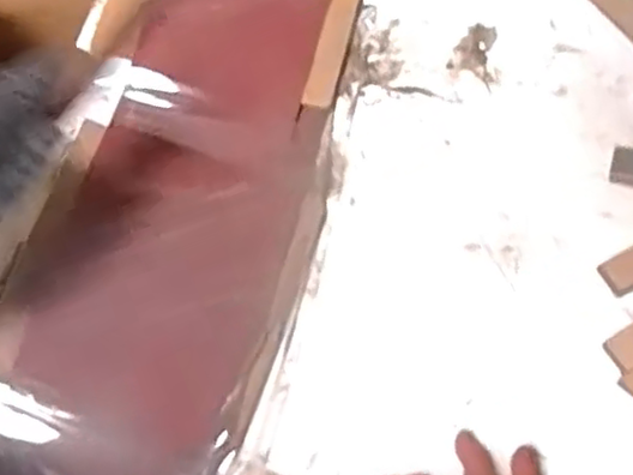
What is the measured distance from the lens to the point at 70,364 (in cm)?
45.9

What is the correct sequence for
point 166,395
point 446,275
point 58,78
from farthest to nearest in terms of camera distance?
point 446,275, point 166,395, point 58,78

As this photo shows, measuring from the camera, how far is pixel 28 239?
47.3 centimetres

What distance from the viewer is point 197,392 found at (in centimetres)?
45.5

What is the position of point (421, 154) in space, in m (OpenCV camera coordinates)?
(0.066, -0.054, 0.518)

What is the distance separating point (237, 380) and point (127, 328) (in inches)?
2.82

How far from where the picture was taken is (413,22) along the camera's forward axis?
0.54 metres

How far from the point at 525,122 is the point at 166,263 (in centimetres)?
24.8

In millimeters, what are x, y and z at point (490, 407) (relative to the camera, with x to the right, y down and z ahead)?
(98, 96, 479)

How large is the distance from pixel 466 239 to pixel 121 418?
0.23 m

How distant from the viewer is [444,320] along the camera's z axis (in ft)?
1.62

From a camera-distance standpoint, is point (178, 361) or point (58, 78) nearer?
point (58, 78)

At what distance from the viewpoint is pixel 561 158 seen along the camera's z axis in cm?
52.4

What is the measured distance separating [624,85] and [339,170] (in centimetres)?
19.7

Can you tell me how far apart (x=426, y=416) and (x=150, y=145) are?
0.756 ft

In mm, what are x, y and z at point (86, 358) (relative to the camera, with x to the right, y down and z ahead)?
(-133, 70, 461)

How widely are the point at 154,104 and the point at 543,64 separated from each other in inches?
10.17

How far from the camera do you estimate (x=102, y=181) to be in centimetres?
48.3

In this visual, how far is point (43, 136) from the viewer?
1.253ft

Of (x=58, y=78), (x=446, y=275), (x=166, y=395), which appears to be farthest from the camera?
(x=446, y=275)

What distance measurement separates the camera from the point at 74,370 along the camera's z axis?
1.504ft

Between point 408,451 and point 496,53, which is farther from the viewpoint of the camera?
point 496,53

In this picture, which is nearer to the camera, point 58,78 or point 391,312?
point 58,78
